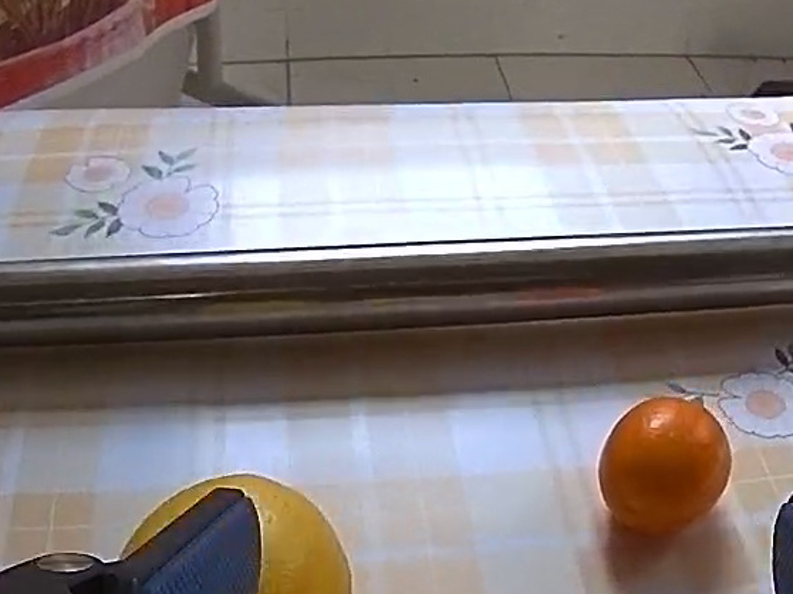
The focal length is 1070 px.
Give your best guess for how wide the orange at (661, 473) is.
around 0.036 meters

